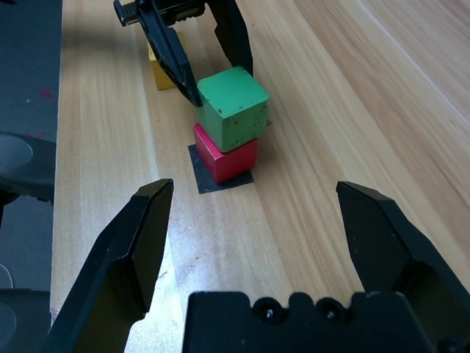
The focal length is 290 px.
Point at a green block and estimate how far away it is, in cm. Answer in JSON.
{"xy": [232, 112], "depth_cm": 19.6}
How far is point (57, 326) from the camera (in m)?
0.062
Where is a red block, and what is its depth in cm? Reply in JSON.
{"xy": [224, 165], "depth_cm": 23.6}
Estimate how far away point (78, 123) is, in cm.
29.7
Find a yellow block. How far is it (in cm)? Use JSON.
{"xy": [162, 84], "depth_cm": 31.5}
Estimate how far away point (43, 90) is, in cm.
144.5
